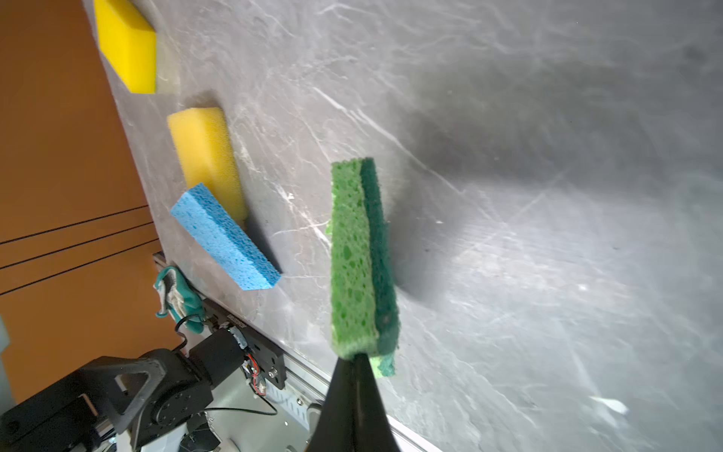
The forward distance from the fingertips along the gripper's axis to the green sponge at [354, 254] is 18 mm.
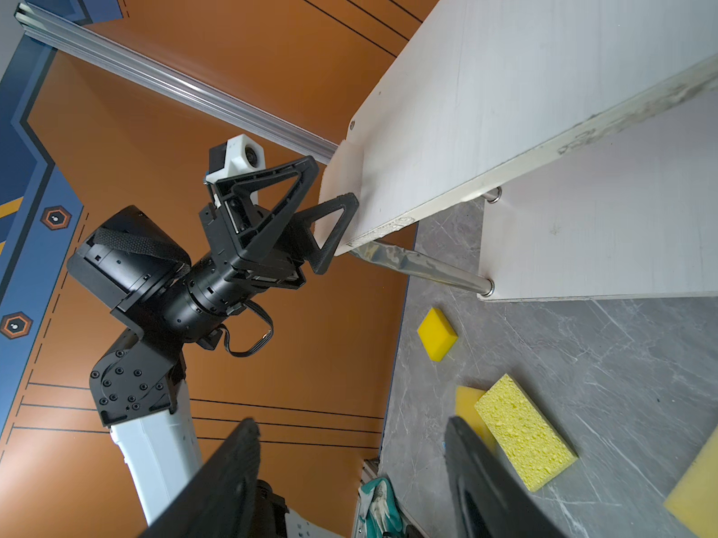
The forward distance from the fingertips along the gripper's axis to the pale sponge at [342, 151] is 313 mm.
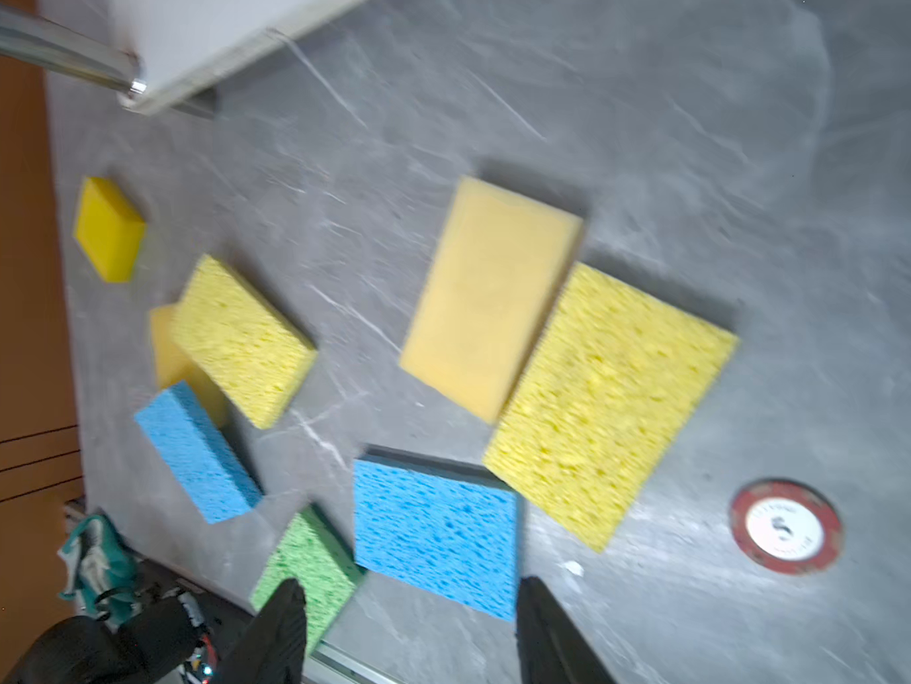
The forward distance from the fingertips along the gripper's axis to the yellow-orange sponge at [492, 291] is 170 mm.
